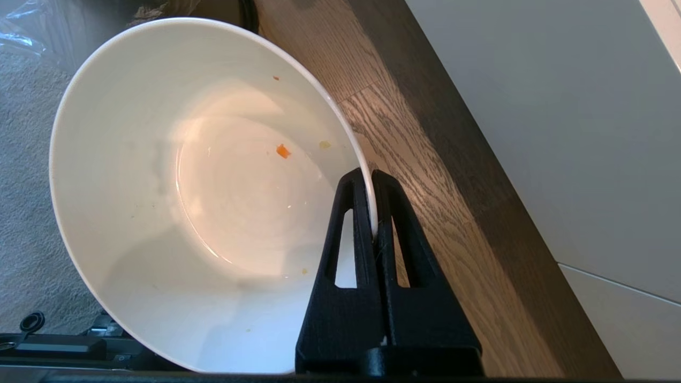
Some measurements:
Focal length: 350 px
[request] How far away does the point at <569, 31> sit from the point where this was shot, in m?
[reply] 0.292 m
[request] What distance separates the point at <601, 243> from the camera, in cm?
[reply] 40.0 cm
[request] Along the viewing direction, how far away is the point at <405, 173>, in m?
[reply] 0.642 m
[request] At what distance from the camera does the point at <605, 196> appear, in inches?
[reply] 14.0 in
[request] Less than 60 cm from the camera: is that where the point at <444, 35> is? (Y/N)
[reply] Y
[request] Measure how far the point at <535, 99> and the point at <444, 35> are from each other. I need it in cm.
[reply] 17.4 cm
